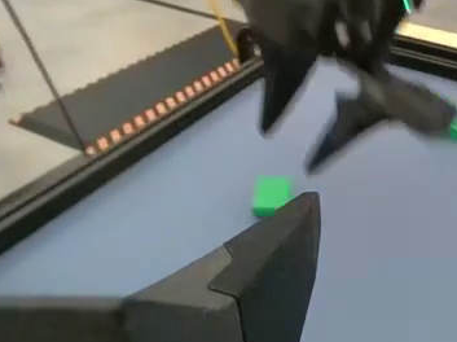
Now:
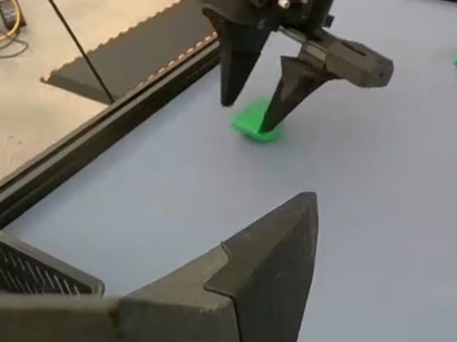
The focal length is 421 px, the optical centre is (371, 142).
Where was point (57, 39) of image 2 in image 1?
[32, 82]
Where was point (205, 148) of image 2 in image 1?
[170, 210]
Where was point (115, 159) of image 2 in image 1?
[76, 219]
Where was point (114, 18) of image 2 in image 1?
[94, 64]
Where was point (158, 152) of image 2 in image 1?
[121, 212]
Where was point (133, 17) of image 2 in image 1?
[114, 64]
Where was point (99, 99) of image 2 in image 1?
[69, 144]
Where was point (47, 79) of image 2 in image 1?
[17, 121]
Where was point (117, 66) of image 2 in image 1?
[91, 112]
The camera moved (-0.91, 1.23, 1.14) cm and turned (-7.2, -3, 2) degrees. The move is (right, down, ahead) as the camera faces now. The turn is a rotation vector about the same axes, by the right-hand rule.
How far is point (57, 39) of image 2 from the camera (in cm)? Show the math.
Same point in image 1: (32, 82)
Lens distortion: too large to triangulate
Depth by eye: about 201.4 cm
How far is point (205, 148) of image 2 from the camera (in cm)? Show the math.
Same point in image 1: (170, 210)
Lens distortion: small
With the camera's turn undone = (170, 210) rotated by (7.2, 3, -2) degrees = (200, 162)
Shift in y = 162 - 148 = 14 px
Pixels from centre = 162 - 142 = 20 px
Depth = (focal length * move down - pixels from centre * move ahead) / shift = (421 * 1.23 - 20 * 1.14) / 14 = (517.83 - 22.8) / 14 = 495.03 / 14 = 35.4 cm
